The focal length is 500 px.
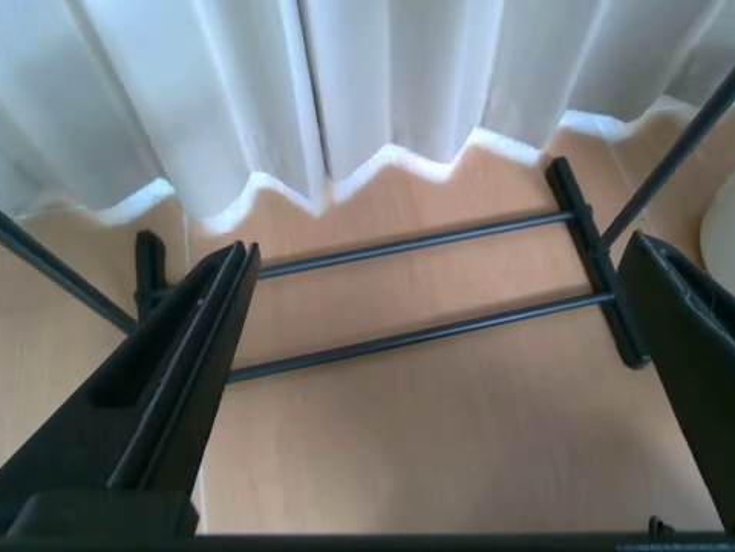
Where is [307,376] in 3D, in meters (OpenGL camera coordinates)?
(-0.094, -0.157, -0.791)

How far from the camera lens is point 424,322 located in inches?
32.26

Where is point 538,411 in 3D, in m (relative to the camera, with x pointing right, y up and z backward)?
(0.262, -0.208, -0.750)

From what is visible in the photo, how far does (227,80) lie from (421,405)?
554 millimetres

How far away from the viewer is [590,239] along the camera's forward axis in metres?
0.837

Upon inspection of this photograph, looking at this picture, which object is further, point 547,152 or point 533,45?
point 547,152

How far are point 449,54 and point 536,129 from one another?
27.9cm

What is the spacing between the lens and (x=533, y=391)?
763 mm

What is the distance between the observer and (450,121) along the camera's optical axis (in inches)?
32.43

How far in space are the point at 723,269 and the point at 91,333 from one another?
104.6 centimetres

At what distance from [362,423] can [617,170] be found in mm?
681

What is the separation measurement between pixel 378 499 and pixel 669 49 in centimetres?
85.0

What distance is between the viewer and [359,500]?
71.1 centimetres

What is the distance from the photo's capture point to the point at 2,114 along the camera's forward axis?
2.200 feet

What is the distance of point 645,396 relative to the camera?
0.751 metres

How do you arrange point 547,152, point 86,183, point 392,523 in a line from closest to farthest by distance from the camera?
point 392,523 → point 86,183 → point 547,152

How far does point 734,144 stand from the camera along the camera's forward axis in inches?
37.67

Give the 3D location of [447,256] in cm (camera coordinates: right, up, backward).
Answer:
(14.1, 3.4, -86.9)

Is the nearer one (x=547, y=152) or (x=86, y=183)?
(x=86, y=183)

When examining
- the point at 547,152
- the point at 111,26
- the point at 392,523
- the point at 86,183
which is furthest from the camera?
the point at 547,152

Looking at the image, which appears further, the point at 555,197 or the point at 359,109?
the point at 555,197

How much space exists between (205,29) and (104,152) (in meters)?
0.264

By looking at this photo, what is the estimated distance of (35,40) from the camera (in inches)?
23.71
